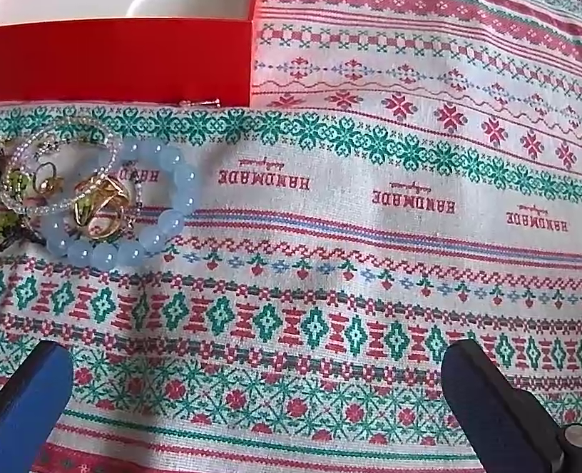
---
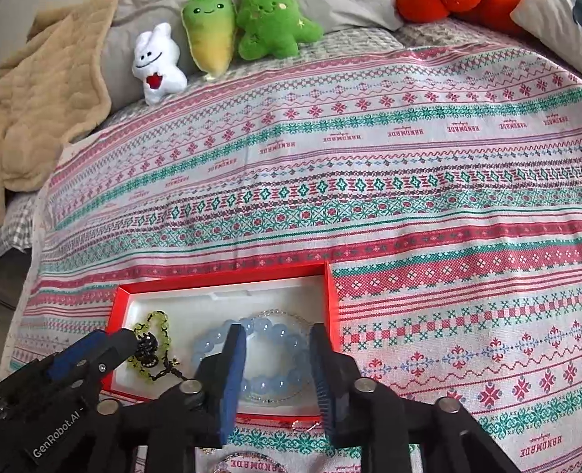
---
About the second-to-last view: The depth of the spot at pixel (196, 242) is 19.9 cm.
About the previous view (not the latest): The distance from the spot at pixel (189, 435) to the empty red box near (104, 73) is 17.5 cm.
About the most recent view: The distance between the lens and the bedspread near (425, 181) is 25.6 cm.
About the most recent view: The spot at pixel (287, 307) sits 18.5 cm from the camera.
